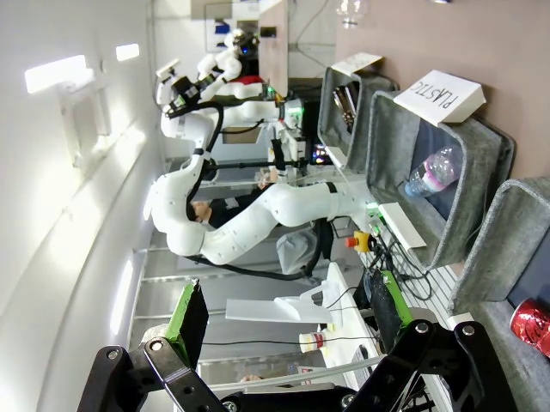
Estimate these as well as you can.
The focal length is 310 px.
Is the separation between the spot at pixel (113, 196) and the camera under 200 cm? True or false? False
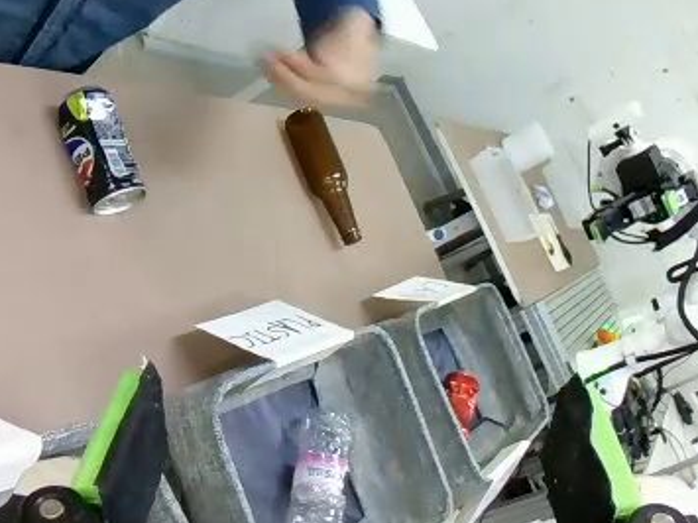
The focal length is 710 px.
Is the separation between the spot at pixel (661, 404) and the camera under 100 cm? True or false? False
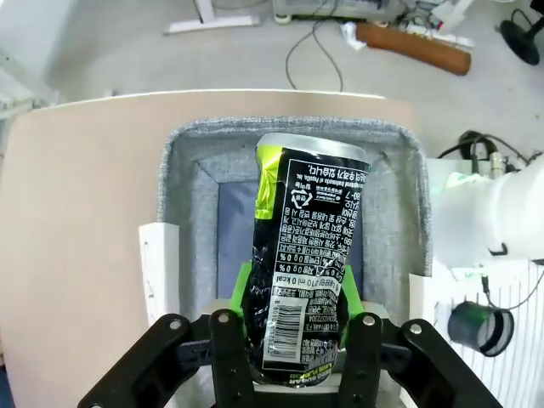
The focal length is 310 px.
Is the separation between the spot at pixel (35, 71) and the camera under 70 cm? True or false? False
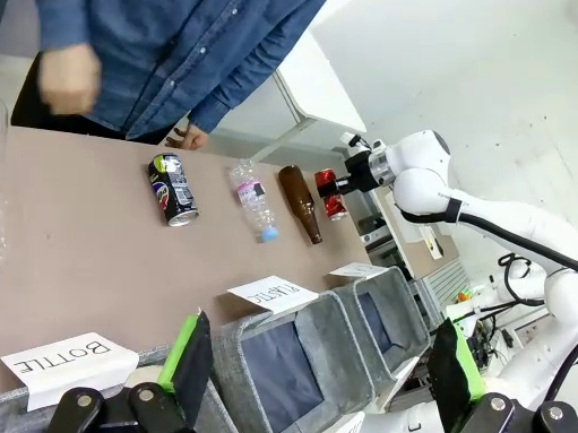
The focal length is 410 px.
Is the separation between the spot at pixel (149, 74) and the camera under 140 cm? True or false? True
